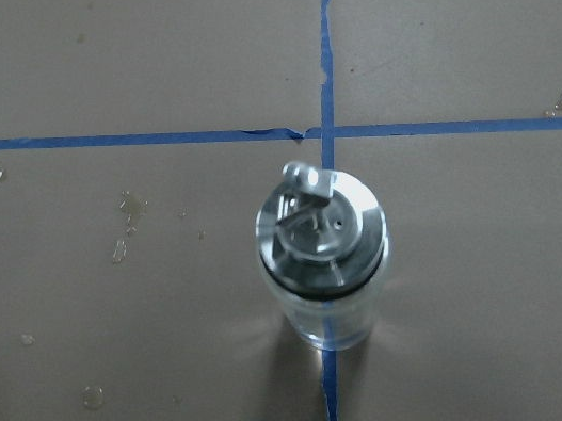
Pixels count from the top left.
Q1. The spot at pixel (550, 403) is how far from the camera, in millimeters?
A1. 312 millimeters.

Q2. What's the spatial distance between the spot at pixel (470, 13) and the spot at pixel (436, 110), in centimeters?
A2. 10.0 centimeters.

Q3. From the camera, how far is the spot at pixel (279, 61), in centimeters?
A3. 42.5 centimeters.

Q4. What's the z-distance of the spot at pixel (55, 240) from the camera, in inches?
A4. 15.2 inches.

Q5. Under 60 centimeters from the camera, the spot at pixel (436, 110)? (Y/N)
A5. Y.

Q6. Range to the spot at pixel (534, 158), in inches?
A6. 14.6 inches.

